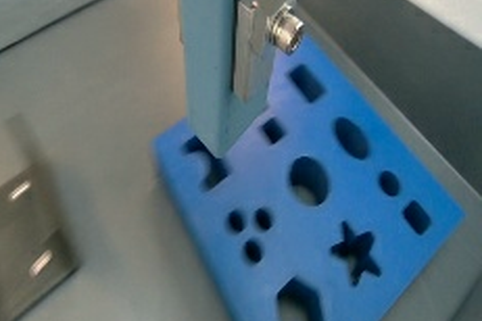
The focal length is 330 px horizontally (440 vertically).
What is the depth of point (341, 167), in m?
0.340
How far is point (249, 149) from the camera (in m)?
0.351
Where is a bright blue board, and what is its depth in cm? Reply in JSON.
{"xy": [311, 107], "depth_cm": 37.5}
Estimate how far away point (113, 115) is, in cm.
43.2
